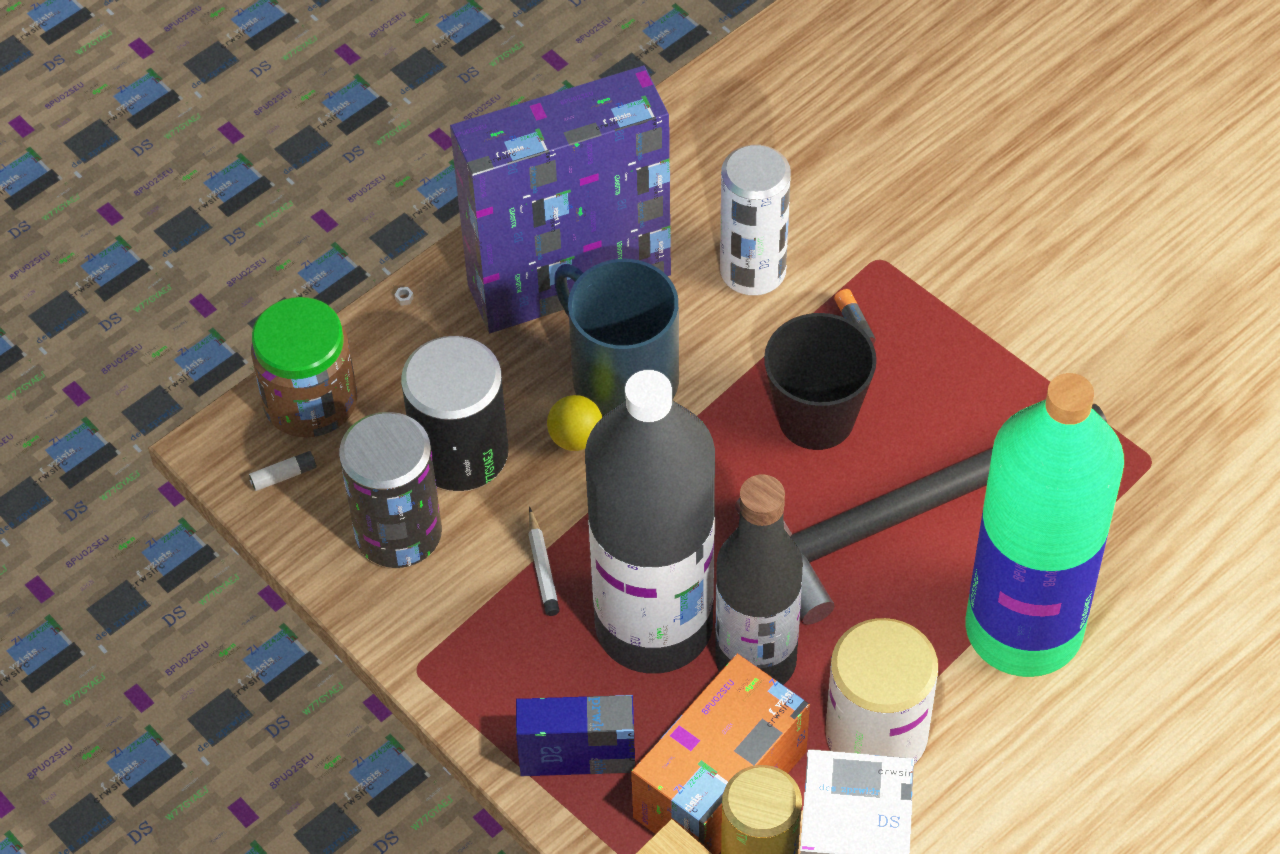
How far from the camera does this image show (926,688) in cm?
198.5

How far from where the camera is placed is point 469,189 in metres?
2.147

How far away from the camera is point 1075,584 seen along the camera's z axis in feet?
6.581

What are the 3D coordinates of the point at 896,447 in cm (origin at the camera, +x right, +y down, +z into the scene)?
(19.8, 1.6, 222.1)

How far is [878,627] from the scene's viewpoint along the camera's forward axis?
2010 mm

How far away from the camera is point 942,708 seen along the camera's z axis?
2.098 m

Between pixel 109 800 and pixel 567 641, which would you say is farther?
pixel 109 800

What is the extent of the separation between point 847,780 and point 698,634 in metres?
0.287

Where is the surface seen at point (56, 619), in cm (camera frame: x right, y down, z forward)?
(-62.1, 20.5, 306.8)

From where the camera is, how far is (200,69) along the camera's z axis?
3478mm

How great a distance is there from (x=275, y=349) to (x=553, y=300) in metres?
0.239

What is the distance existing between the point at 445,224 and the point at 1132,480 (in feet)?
4.337

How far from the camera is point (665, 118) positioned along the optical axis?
7.033 feet

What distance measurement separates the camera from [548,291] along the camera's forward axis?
2267 mm

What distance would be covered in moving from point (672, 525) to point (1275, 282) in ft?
2.061

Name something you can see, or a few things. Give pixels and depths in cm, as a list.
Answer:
- nut (402,292): 230.4 cm
- ball (572,421): 219.1 cm

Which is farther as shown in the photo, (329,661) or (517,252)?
(329,661)

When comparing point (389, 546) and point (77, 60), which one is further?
point (77, 60)
